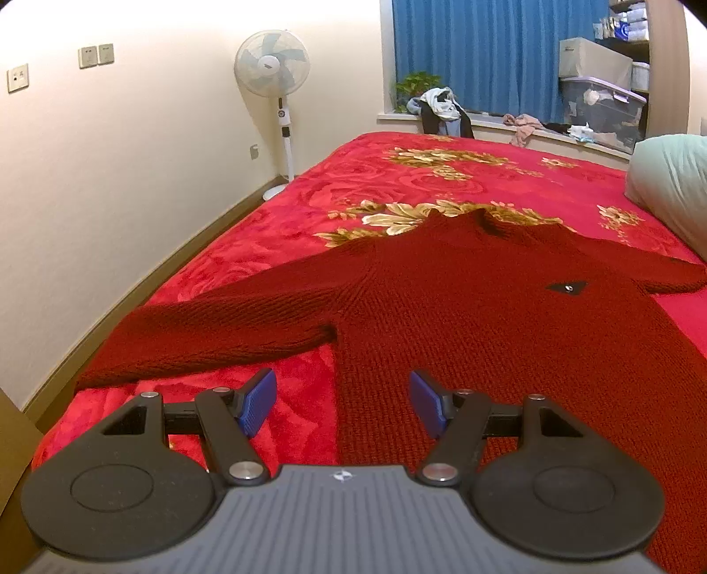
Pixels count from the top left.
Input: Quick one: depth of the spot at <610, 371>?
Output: 26.1 cm
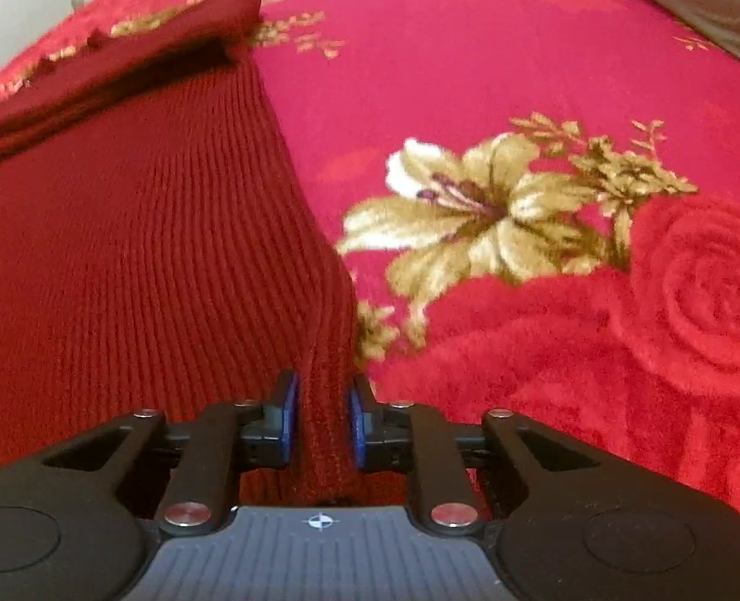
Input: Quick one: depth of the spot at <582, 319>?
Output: 18.2 cm
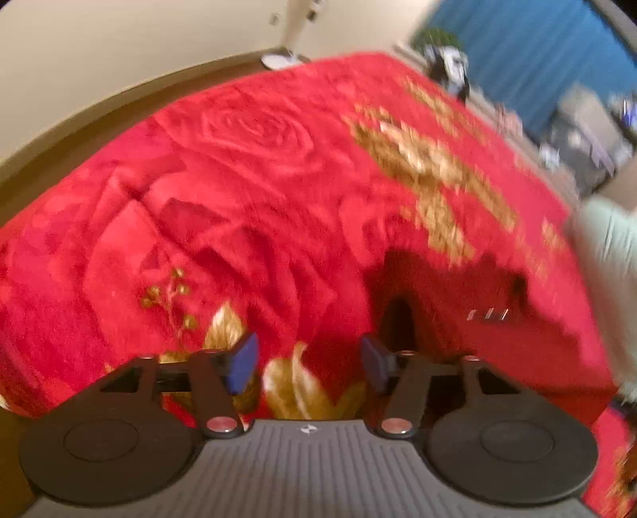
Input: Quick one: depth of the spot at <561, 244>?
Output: 77.5 cm
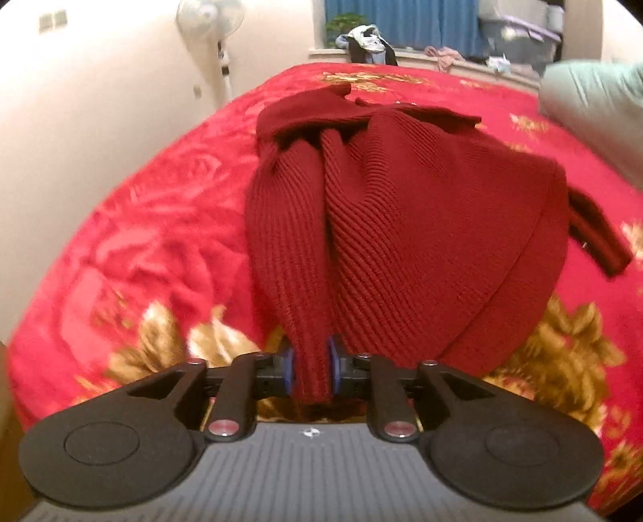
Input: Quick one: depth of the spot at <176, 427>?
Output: 5.6 cm
